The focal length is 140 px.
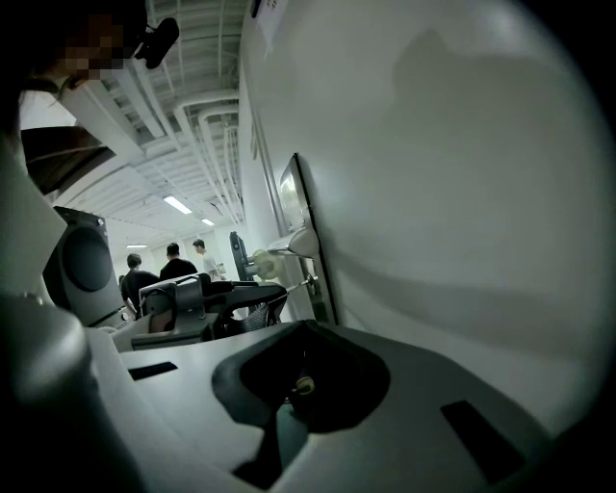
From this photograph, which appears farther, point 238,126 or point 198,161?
point 198,161

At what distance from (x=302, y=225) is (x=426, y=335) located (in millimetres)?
192

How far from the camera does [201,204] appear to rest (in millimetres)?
2899

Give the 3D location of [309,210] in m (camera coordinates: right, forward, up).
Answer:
(0.003, 0.200, 0.054)

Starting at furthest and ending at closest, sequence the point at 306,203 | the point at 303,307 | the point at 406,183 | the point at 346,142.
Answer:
the point at 303,307 > the point at 306,203 > the point at 346,142 > the point at 406,183

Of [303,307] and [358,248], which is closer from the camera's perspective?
[358,248]

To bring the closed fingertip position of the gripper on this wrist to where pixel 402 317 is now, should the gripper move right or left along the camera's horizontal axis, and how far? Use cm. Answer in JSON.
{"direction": "right", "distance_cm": 8.8}

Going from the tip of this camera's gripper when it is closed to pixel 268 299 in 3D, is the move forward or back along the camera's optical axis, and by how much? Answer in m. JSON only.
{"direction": "forward", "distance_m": 0.078}

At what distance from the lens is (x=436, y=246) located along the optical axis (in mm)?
70

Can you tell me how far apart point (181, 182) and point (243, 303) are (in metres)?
2.92

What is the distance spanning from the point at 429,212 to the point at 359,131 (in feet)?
0.26

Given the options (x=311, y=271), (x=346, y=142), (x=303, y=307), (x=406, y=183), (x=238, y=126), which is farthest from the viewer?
(x=238, y=126)

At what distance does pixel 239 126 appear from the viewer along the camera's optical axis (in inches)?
38.88

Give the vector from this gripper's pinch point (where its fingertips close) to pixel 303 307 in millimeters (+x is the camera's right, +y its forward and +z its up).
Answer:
(-3, 298, -118)

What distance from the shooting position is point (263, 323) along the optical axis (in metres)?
0.18

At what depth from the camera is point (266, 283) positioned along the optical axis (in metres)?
0.20

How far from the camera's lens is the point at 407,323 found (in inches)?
3.95

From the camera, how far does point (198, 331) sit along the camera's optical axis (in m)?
0.09

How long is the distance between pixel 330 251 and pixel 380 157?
123mm

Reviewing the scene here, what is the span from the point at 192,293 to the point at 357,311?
0.18 m

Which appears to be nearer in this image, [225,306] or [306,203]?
[225,306]

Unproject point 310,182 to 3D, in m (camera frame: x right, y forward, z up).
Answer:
(0.004, 0.180, 0.087)

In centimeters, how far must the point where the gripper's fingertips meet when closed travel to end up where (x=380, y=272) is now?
7.9

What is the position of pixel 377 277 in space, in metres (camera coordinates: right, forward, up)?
(0.064, 0.122, -0.026)

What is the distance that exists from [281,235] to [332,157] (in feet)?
0.97

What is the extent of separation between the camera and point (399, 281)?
3.98 inches

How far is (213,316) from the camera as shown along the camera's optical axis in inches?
4.44
